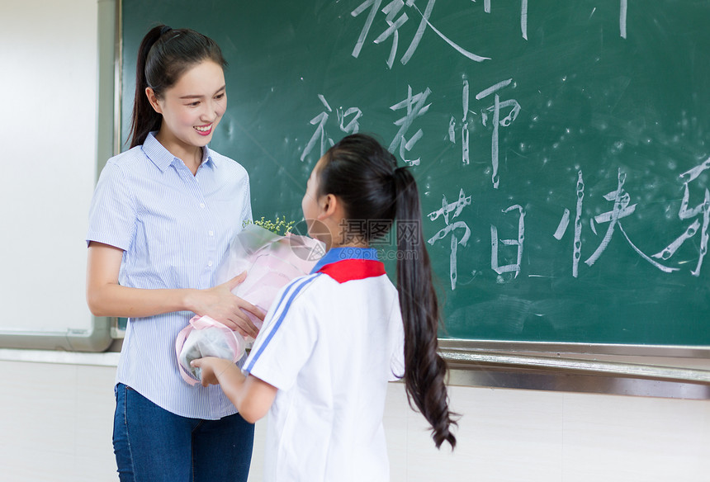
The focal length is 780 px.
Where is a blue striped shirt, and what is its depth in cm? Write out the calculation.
Position in the image: (168, 255)
Edges: (151, 134), (171, 411)
Apparent size = √((171 - 151)² + (411 - 134)²) = 278 px
True size ≈ 63.9 cm
Depth = focal length · true size / apparent size = 780 · 63.9 / 278 = 179.3 cm
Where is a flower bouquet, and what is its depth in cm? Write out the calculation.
Position in the image: (254, 289)
Edges: (180, 373), (292, 234)
Apparent size = √((292 - 180)² + (373 - 234)²) = 179 px
True size ≈ 40.1 cm
Depth = focal length · true size / apparent size = 780 · 40.1 / 179 = 174.7 cm
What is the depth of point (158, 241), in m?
1.770
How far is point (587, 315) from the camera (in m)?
2.361
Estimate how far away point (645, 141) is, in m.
2.315
